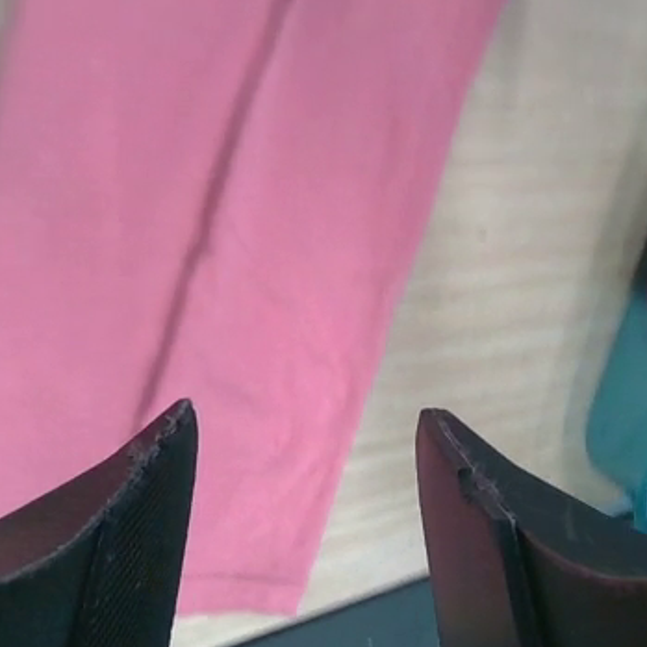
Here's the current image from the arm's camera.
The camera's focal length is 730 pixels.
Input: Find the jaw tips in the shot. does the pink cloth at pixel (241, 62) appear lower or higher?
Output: higher
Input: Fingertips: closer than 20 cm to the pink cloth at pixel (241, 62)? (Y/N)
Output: N
